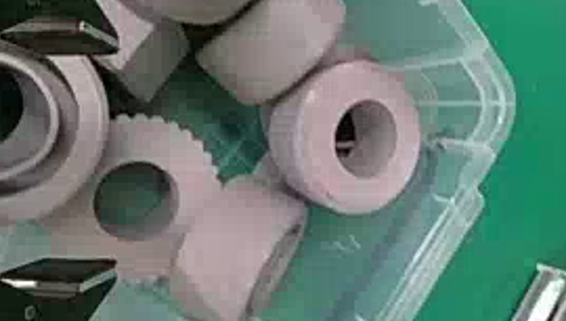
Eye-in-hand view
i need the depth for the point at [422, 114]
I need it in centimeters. Roughly 34.6 cm.
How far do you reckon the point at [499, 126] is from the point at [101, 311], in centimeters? Around 26.4 cm, point to point.
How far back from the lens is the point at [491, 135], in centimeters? 28.6 cm or so.
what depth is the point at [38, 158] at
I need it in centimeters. The camera is 21.6 cm from the point at [38, 158].
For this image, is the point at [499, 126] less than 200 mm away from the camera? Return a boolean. False
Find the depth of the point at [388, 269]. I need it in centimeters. Somewhere near 27.9 cm.
